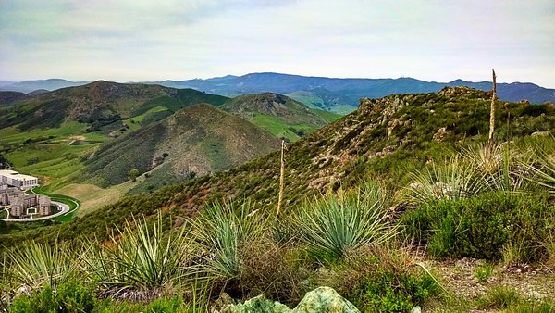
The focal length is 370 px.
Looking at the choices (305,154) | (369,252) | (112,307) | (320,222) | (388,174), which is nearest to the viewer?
(112,307)

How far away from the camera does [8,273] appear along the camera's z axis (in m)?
4.54

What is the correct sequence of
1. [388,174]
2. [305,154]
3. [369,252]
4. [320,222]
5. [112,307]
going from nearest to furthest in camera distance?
1. [112,307]
2. [369,252]
3. [320,222]
4. [388,174]
5. [305,154]

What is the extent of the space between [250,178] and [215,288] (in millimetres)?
21450

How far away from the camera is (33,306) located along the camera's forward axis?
121 inches

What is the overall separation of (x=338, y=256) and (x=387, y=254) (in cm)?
109

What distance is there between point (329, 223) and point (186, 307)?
2416 millimetres

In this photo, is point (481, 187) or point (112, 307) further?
point (481, 187)

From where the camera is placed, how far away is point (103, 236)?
75.4 feet

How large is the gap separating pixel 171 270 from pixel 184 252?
0.43 metres

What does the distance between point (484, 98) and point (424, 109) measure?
2.97m

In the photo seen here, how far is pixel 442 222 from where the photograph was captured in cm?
501

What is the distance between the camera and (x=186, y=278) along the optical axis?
465cm

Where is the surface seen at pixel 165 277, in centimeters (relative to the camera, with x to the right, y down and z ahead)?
(-138, 148, 451)

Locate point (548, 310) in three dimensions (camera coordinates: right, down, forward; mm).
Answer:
(2167, 1233, 2945)

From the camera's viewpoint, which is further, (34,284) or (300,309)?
(34,284)

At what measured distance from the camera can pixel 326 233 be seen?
16.9ft

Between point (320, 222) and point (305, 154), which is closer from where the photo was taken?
point (320, 222)

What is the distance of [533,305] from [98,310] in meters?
3.73

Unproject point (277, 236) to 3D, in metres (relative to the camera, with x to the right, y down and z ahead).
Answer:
(0.01, 1.29, 5.92)

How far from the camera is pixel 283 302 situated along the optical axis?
418 centimetres

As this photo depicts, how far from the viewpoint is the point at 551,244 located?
4.07m

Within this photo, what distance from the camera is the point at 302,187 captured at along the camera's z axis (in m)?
17.3
